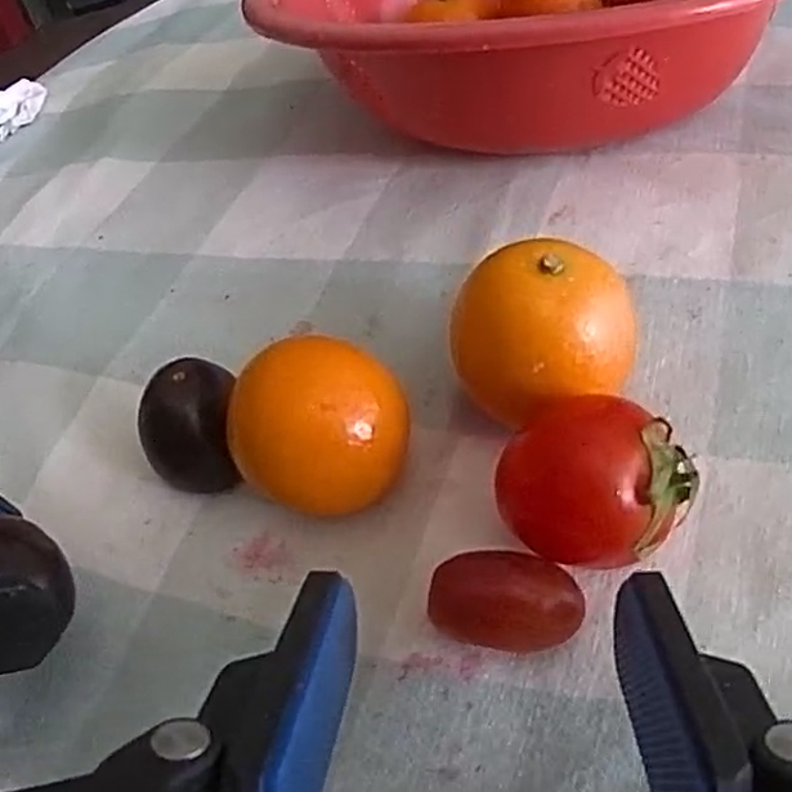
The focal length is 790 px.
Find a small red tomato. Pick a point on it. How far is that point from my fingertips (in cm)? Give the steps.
Where the fingertips would meet: pixel (485, 611), depth ≈ 12.9 cm
Small red tomato: pixel (506, 598), depth ≈ 12.9 cm
Forward = object depth − fingertip depth = 12.9 − 12.9 = 0.0 cm
Right of the fingertips ≈ 0.4 cm
Down from the fingertips ≈ -0.2 cm
Total distance = √(forward² + right² + down²) = √(0.0² + 0.4² + (-0.2)²) = 0.4 cm
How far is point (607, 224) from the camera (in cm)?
21.1
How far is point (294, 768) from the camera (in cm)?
8.1
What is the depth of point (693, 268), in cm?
19.4
